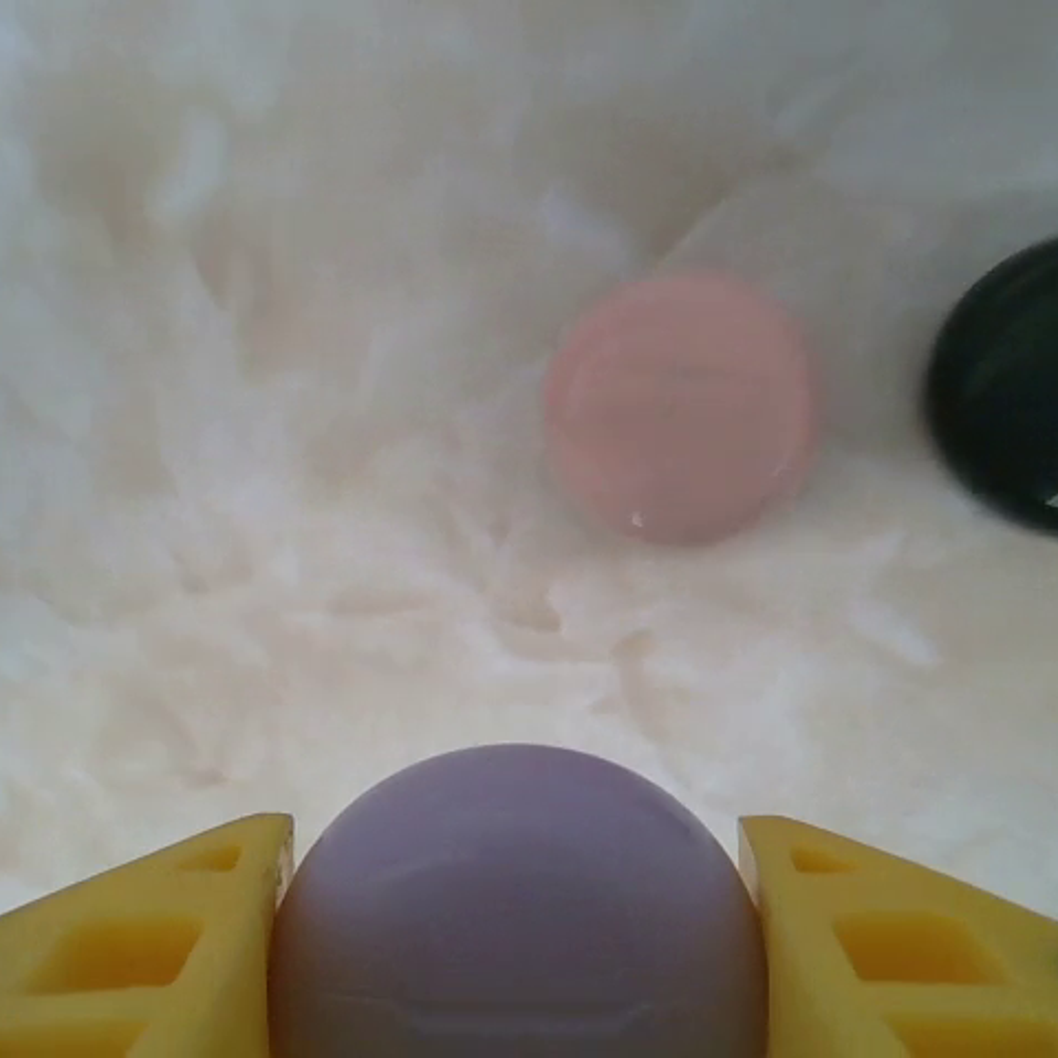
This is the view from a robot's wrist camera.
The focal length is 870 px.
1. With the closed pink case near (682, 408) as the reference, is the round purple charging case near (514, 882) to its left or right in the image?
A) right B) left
B
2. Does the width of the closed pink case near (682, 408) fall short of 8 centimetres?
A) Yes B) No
A
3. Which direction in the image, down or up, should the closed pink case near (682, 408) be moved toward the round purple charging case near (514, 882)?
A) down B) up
A
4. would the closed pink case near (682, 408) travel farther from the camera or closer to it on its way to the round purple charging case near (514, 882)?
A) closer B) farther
A
